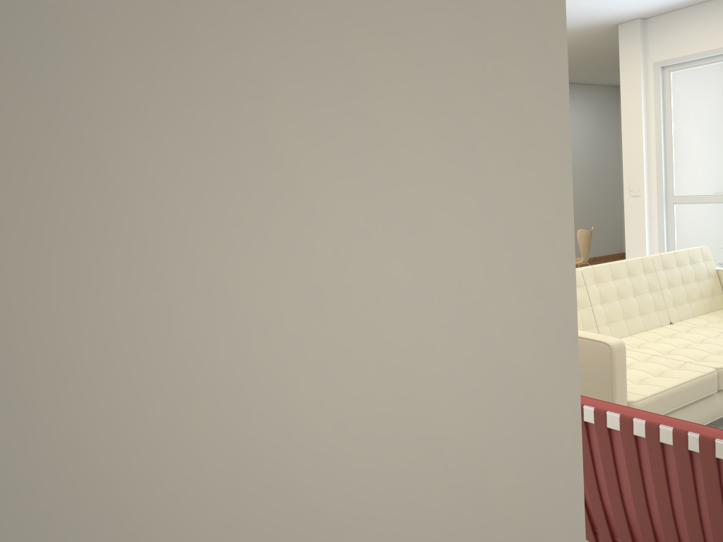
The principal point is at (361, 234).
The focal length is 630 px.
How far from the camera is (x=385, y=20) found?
1.42 ft

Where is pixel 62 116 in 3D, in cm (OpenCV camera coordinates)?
(-15, -6, 32)

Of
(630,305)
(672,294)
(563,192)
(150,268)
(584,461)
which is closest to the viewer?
(150,268)

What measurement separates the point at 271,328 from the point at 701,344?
416 centimetres

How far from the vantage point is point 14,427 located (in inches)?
12.4

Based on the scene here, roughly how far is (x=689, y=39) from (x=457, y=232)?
7006 mm

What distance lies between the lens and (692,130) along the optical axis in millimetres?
6474

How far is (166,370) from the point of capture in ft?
1.17

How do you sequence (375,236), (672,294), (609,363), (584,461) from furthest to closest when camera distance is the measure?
1. (672,294)
2. (609,363)
3. (584,461)
4. (375,236)

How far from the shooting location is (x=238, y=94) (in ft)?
1.23

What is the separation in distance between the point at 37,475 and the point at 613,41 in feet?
28.1

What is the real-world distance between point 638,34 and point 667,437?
6.06 metres

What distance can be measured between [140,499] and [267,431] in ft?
0.27

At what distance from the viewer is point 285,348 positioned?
397mm

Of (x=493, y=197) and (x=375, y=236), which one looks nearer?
(x=375, y=236)

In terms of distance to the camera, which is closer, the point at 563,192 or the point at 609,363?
the point at 563,192

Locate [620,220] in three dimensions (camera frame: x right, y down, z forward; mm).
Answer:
(4849, -254, 11713)

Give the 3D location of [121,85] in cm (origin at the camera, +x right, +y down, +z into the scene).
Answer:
(-13, -8, 34)

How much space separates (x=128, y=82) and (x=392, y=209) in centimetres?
19

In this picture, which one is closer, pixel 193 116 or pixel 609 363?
pixel 193 116

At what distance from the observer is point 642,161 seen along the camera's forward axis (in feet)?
22.3

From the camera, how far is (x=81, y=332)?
0.33 m

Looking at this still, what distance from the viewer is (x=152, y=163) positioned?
1.14 ft
